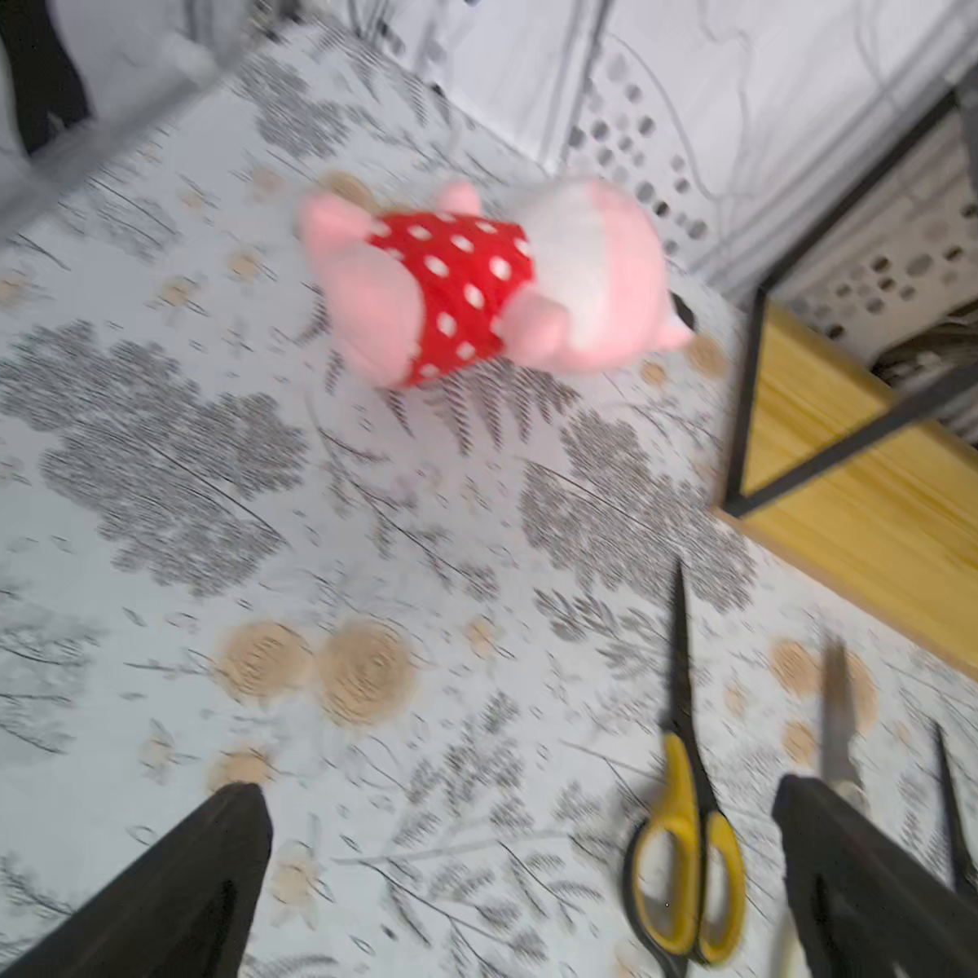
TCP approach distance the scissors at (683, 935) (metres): 0.061
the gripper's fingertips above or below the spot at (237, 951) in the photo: above
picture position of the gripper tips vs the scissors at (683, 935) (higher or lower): higher
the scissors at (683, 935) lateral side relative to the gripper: right
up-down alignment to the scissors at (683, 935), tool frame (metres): 0.162 down
